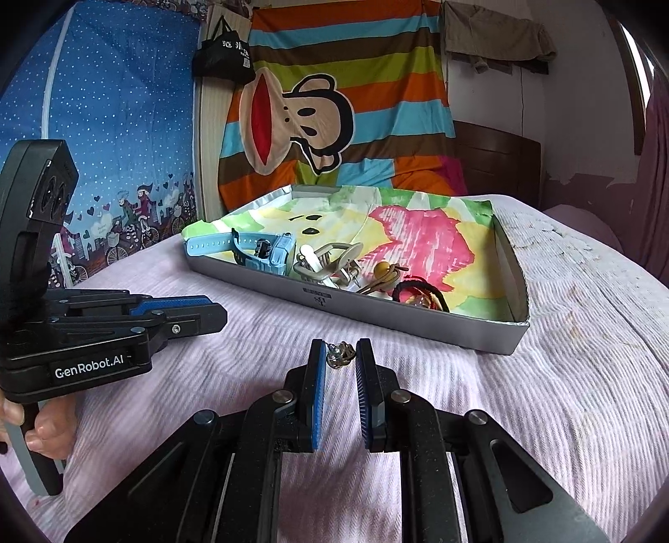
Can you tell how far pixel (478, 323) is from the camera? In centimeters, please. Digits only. 15.3
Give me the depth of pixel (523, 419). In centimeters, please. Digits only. 9.8
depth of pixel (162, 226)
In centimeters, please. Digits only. 86.4
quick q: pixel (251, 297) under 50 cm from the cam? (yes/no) Yes.
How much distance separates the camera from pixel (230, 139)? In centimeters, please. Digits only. 117.9
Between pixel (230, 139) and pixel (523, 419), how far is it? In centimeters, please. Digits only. 154.7
